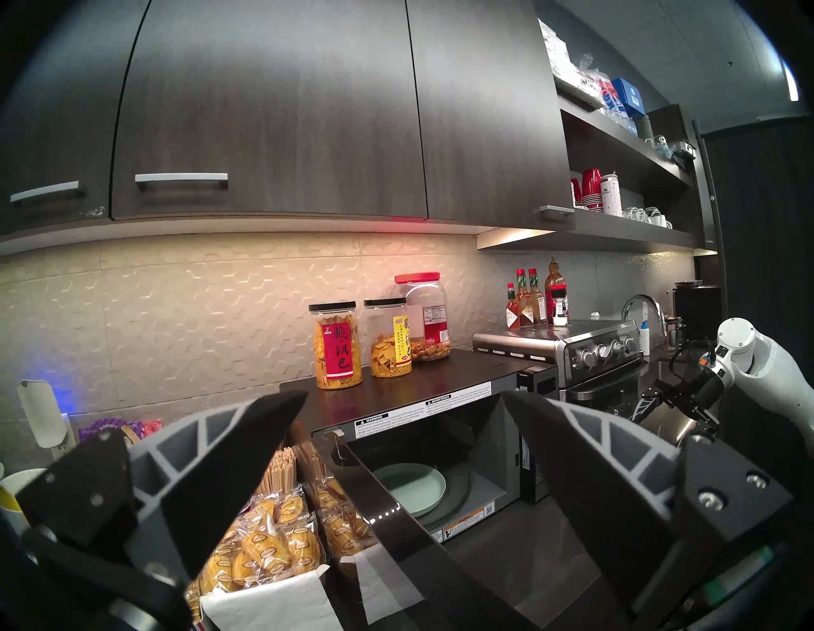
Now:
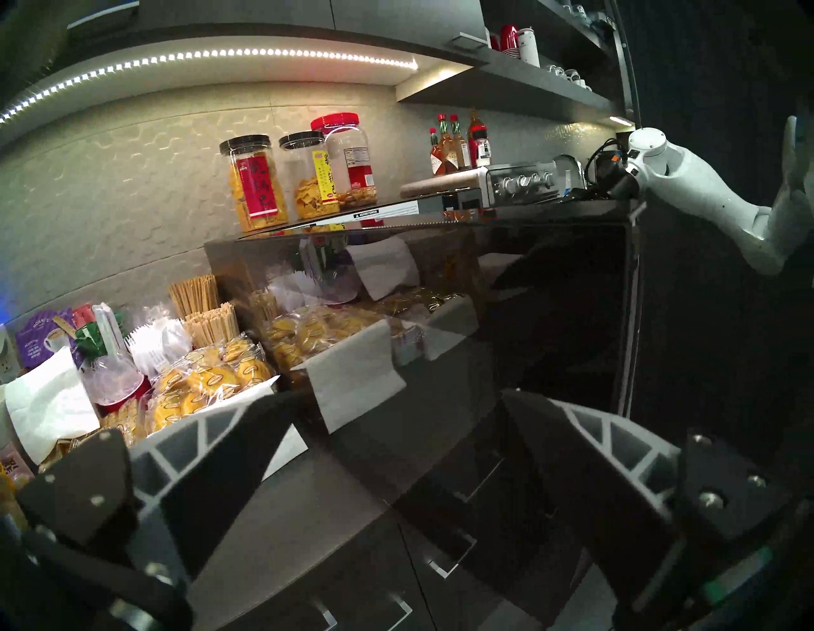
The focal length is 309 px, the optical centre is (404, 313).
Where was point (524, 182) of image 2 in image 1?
[604, 353]
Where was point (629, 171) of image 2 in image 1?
[715, 371]
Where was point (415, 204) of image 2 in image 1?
[488, 385]
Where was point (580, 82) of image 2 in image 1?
[660, 218]
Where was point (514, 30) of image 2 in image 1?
[597, 174]
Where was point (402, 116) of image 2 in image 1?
[481, 262]
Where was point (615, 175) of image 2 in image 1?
[701, 379]
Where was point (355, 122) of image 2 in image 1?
[436, 279]
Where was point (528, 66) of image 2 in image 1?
[611, 218]
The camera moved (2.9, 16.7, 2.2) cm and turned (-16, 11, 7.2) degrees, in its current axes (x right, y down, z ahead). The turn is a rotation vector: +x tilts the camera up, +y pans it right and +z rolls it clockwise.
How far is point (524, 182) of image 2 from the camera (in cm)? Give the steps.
In image 1: (604, 353)
Lens distortion: too large to triangulate
Estimated depth ~ 77.4 cm
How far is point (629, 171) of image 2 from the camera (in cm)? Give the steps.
In image 1: (715, 371)
Lens distortion: too large to triangulate
Estimated depth ~ 51.5 cm
